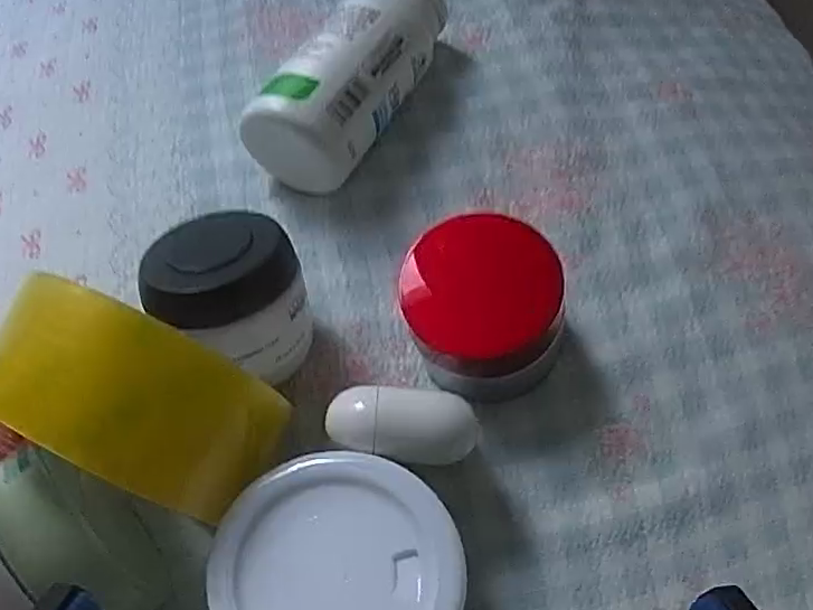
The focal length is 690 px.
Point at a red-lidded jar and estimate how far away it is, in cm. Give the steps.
Pixel: (482, 303)
Opposite edges: (472, 211), (493, 397)
Span in the image = √((493 - 472)² + (397 - 211)²) = 187 px
Actual span ≈ 6.2 cm
Depth = focal length × actual span / span in the image = 690 × 6.2 / 187 = 22.9 cm
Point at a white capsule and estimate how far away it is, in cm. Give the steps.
Pixel: (403, 422)
Opposite edges: (324, 421), (478, 430)
Span in the image = √((478 - 324)² + (430 - 421)²) = 154 px
Actual span ≈ 4.5 cm
Depth = focal length × actual span / span in the image = 690 × 4.5 / 154 = 20.2 cm
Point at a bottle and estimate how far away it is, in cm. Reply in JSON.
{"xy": [346, 80], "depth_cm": 24.4}
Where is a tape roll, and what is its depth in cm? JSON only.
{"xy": [124, 404], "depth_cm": 16.1}
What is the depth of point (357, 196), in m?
0.27
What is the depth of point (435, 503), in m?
0.18
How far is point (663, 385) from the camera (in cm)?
23.5
